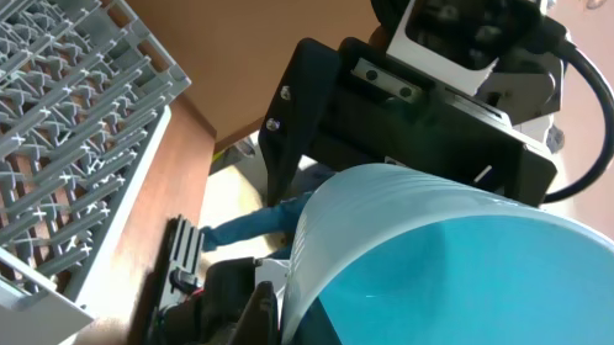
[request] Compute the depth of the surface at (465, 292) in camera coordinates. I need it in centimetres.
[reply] 13
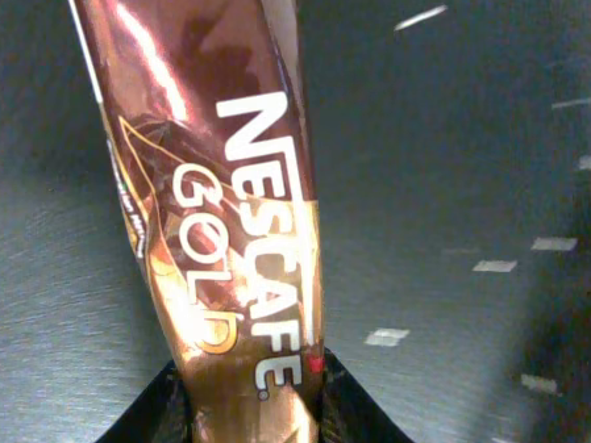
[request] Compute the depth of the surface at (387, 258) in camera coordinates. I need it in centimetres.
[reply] 18
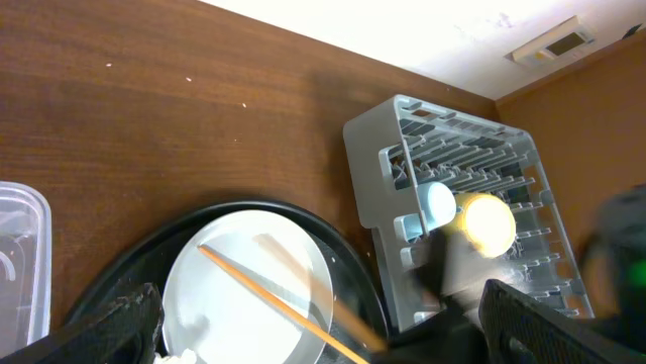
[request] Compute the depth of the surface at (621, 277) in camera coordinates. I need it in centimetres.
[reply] 16
